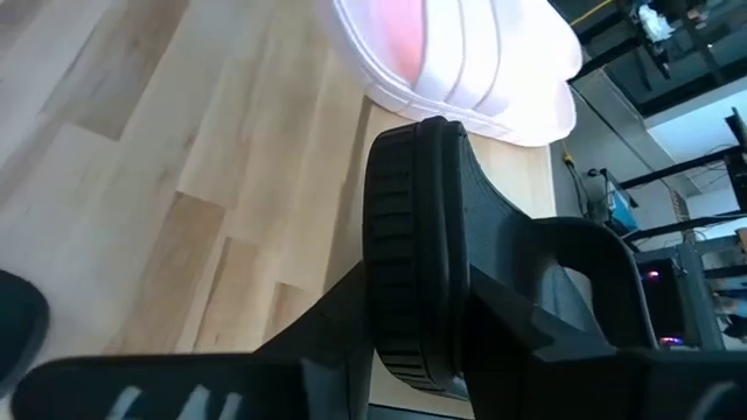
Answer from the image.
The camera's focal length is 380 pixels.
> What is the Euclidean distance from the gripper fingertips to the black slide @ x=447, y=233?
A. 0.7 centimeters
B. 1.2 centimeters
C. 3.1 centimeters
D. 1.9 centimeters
C
